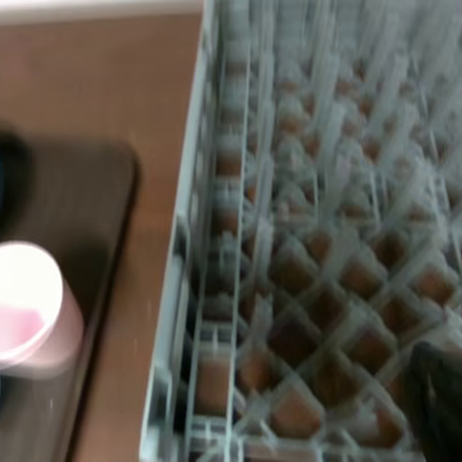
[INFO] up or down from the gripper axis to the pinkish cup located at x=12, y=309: down
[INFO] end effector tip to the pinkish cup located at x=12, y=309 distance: 24 centimeters
